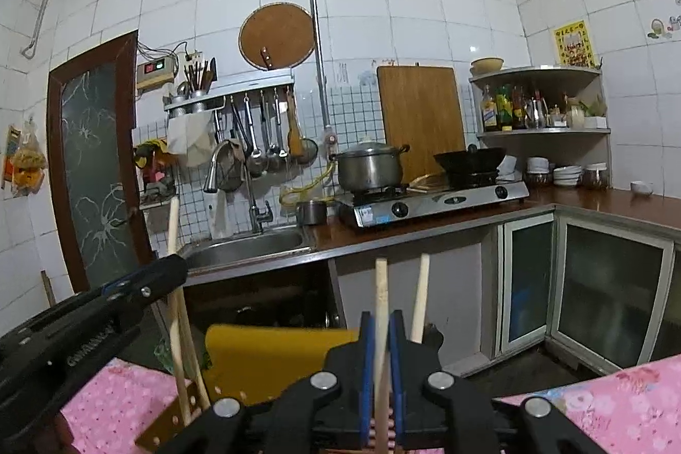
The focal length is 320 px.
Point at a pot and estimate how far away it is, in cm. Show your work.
Location: (368, 165)
Endpoints: (338, 171), (399, 160)
Size in the image = √((399 − 338)² + (171 − 160)²) = 62 px
Real size ≈ 23.0 cm
Distance = focal length × real size / size in the image = 320 × 23.0 / 62 = 118.7 cm
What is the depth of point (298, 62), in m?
1.25
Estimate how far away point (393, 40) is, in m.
1.39
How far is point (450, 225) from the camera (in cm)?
99.2
